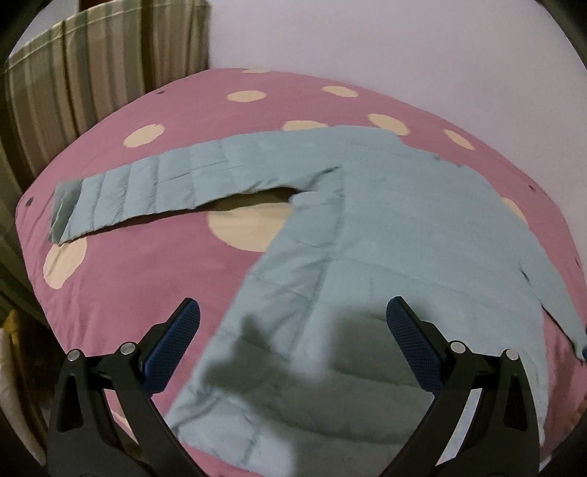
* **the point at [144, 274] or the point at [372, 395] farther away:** point at [144, 274]
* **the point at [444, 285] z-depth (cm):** 21
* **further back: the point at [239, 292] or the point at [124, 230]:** point at [124, 230]
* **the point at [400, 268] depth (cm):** 22
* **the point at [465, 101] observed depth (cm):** 53
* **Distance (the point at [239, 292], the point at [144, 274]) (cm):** 12
